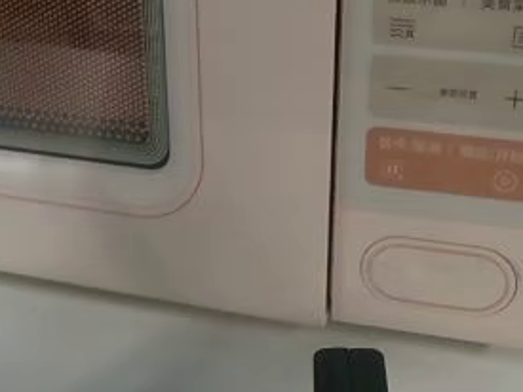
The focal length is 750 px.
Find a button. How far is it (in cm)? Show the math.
Pixel: (440, 274)
Opposite edges: (361, 266), (516, 283)
Size in pixels = sqrt((516 - 361)^2 + (283 - 266)^2) = 156 px
Real size: about 5.7 cm
Distance from the camera = focal length * real size / size in pixels = 750 * 5.7 / 156 = 27.4 cm
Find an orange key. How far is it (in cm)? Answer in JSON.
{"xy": [451, 164], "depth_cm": 26.0}
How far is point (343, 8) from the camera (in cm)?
24.9
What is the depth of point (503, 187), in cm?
25.9
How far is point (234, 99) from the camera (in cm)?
27.1
